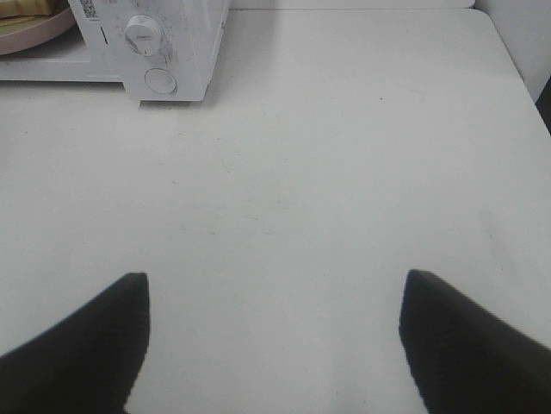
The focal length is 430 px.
The separation between the fingertips and the white microwave near (156, 47) measures 39.6 cm.
